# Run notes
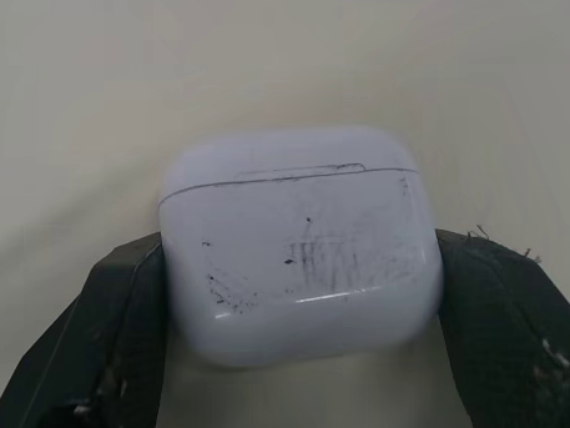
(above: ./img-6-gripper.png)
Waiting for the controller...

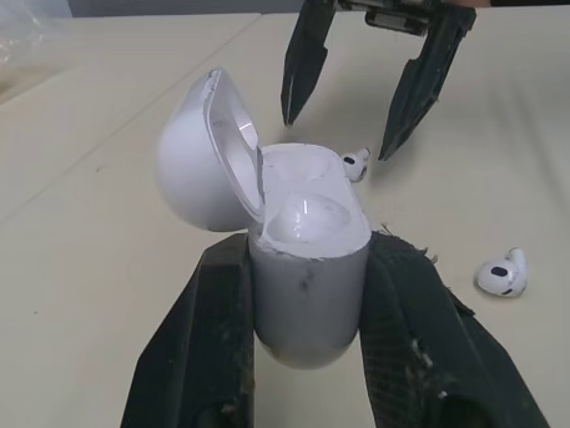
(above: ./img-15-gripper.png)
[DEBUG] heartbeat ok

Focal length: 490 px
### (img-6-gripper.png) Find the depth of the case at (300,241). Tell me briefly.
About 3.3 inches from the camera.

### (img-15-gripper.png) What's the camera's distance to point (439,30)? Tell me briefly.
Somewhere near 9.2 inches.

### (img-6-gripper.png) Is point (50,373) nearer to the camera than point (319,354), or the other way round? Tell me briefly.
Closer: point (50,373)

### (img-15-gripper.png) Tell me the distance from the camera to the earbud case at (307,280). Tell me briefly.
Roughly 3.0 inches.

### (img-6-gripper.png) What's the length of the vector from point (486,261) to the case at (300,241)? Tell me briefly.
Roughly 1.2 inches.

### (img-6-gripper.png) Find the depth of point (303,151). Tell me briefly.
Depth: 3.6 inches.

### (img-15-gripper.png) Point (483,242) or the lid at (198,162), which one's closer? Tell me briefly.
The lid at (198,162), it seems.

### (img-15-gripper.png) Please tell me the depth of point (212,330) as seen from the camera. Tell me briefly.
Maybe 2.6 inches.

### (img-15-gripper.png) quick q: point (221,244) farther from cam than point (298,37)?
No.

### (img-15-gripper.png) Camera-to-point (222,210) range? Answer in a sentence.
It's 3.3 inches away.

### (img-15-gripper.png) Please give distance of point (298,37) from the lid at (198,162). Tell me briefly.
Just about 8.5 inches.

